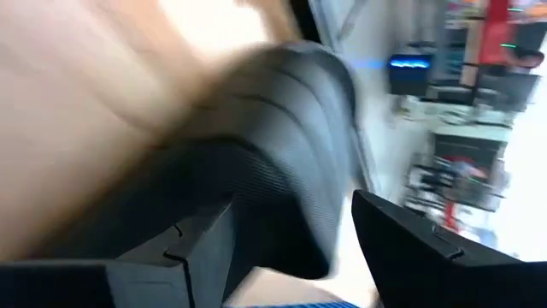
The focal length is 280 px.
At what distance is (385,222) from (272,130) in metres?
0.054

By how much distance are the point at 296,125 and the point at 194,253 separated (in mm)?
74

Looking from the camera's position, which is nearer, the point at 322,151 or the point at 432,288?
the point at 432,288

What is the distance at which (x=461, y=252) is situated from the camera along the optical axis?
61 mm

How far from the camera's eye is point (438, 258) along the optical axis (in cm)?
6.1

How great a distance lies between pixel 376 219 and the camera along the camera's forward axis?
8.7 cm

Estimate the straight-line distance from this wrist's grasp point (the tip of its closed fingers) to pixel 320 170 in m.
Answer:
0.023

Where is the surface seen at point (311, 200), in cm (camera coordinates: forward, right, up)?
(11.6, 1.5, -1.8)

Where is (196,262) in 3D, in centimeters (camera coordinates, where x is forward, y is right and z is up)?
(6.2, -1.8, -2.4)

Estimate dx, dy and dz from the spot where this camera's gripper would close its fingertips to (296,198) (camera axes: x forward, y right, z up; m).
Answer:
(-0.001, -0.002, 0.003)

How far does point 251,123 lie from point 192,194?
36 millimetres

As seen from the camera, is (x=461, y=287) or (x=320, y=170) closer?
(x=461, y=287)

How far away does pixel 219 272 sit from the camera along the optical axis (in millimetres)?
81

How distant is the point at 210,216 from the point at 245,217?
31 millimetres

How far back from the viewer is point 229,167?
102 millimetres

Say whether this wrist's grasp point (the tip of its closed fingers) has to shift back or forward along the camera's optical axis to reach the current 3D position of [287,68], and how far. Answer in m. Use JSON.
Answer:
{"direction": "forward", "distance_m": 0.034}

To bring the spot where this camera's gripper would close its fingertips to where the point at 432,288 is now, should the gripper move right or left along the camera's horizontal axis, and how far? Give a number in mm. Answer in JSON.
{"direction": "right", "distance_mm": 26}

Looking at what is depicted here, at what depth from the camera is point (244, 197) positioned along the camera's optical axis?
0.105m

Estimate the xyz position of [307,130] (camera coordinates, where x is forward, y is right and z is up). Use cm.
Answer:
(12.5, 1.4, 1.2)

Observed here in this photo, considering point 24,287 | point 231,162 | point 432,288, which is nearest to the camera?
point 24,287

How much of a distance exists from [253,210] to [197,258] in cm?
4.6

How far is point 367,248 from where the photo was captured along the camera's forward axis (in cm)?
9.4

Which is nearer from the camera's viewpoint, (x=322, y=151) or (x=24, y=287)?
(x=24, y=287)

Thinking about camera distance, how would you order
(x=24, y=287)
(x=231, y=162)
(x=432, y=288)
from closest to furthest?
(x=24, y=287), (x=432, y=288), (x=231, y=162)

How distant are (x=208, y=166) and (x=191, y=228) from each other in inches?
1.38

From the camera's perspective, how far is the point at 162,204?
0.105 meters

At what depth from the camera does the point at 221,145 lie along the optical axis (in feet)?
0.338
